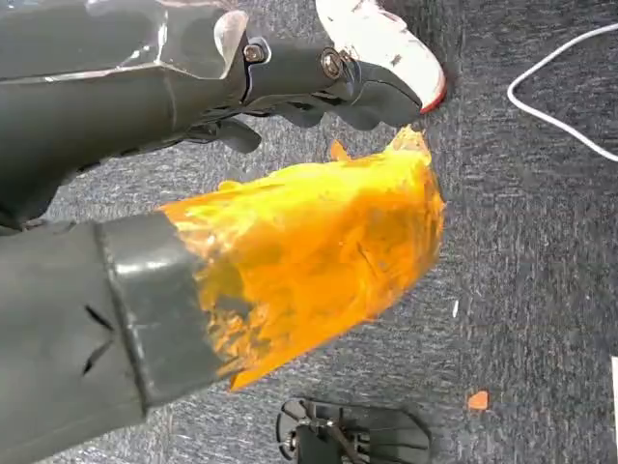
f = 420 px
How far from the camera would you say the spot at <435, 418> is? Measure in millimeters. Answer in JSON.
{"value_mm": 617}
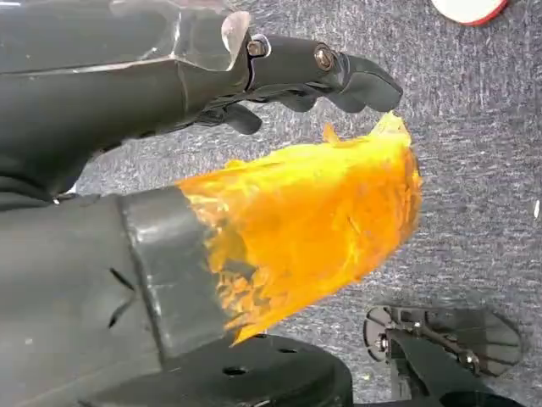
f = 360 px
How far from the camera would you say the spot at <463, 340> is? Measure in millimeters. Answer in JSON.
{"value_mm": 549}
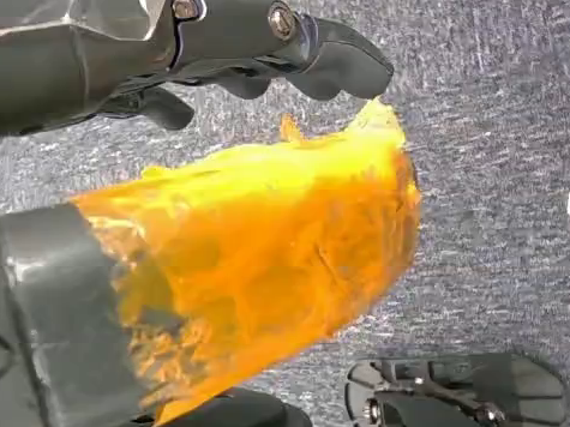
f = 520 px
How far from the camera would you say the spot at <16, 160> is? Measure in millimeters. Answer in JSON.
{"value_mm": 1118}
